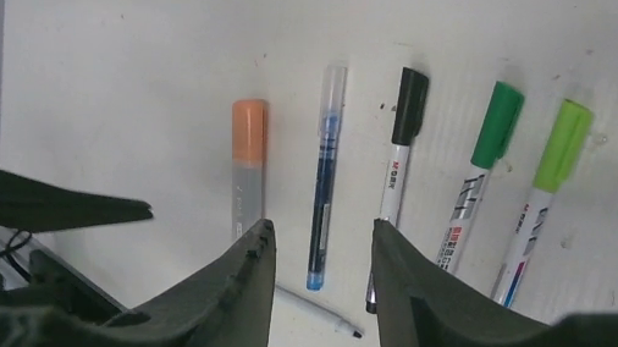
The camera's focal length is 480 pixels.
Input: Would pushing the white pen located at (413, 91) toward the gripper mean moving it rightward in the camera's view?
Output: no
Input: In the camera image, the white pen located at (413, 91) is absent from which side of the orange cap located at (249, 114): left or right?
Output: left
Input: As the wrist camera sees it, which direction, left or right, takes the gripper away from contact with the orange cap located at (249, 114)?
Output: right
